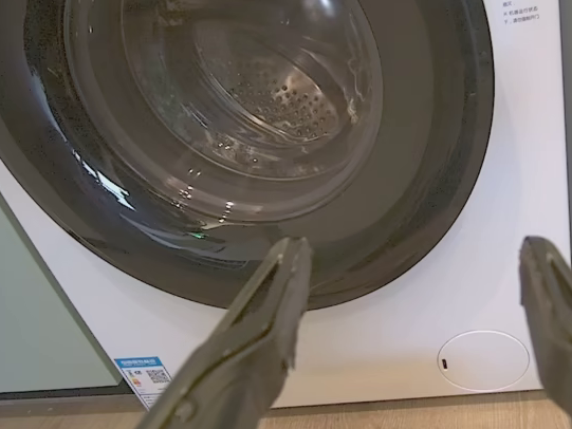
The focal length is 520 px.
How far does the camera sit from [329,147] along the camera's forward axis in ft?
1.731

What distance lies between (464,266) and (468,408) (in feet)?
0.785

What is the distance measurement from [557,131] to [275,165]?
11.36 inches

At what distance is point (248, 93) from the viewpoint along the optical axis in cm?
53.1

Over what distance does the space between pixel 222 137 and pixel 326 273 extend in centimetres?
17.8

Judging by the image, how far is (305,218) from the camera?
21.83 inches

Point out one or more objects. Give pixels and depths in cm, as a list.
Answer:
- round cover (483, 359): 62.2 cm

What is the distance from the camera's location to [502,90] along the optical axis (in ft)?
1.433

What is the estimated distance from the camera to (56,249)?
2.246ft

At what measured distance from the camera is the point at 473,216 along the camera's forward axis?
0.513 m

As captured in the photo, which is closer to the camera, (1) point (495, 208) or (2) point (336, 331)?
(1) point (495, 208)

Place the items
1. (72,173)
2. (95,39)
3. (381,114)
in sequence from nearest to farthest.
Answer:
1. (381,114)
2. (95,39)
3. (72,173)

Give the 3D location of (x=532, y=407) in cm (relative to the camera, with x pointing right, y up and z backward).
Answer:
(31.3, -25.2, -64.2)

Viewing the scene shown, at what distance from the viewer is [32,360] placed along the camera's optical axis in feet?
2.774

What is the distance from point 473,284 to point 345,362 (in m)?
0.204

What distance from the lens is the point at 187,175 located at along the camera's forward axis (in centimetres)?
59.7

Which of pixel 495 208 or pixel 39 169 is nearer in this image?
pixel 495 208

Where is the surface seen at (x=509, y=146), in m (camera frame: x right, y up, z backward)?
(0.210, 0.064, -0.464)
